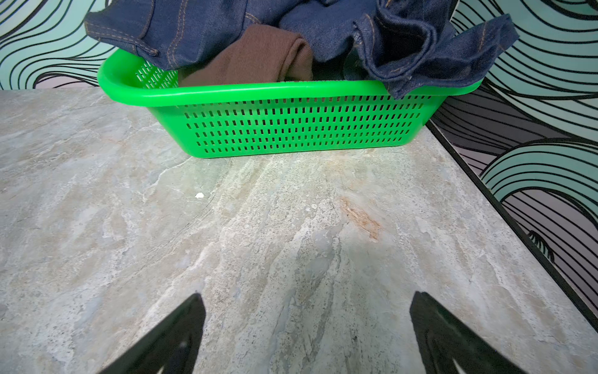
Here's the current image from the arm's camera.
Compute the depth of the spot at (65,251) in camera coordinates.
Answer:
18.3 centimeters
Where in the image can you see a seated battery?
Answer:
I don't see a seated battery.
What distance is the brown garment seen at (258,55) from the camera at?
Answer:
19.4 centimeters
